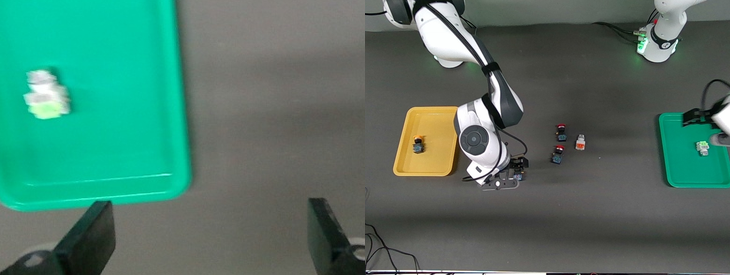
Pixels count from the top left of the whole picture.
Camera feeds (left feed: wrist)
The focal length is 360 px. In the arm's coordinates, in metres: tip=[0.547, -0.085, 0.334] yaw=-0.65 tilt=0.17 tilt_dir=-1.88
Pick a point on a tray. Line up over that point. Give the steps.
Tray: pixel (111, 39)
Going straight down, the gripper lands at: (212, 72)
Error right in the image ~ -0.129 m
Error up in the image ~ 0.049 m
Image right, in the arm's axes = (cos(yaw), sin(yaw)) = (cos(-0.65), sin(-0.65)) = (0.796, -0.605)
Image up, in the arm's axes = (-sin(yaw), cos(yaw)) = (0.605, 0.796)
Move = error right * image right + error up * image up = -0.129 * (0.796, -0.605) + 0.049 * (0.605, 0.796) = (-0.073, 0.117) m
New position = tip + move = (0.547, -0.085) + (-0.073, 0.117) = (0.474, 0.032) m
Distance to move = sqrt((-0.073)**2 + 0.117**2) = 0.138 m
Already lined up (within 0.02 m)? 0.138 >= 0.02, so no
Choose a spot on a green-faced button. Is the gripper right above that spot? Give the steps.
Green-faced button: pixel (47, 94)
Going straight down, the gripper lands at: (212, 72)
Error right in the image ~ -0.208 m
Error up in the image ~ -0.015 m
Image right, in the arm's axes = (cos(yaw), sin(yaw)) = (cos(-0.65), sin(-0.65)) = (0.796, -0.605)
Image up, in the arm's axes = (-sin(yaw), cos(yaw)) = (0.605, 0.796)
Move = error right * image right + error up * image up = -0.208 * (0.796, -0.605) + (-0.015) * (0.605, 0.796) = (-0.175, 0.114) m
New position = tip + move = (0.547, -0.085) + (-0.175, 0.114) = (0.372, 0.029) m
Distance to move = sqrt((-0.175)**2 + 0.114**2) = 0.209 m
Lined up (within 0.02 m)? 0.209 >= 0.02, so no
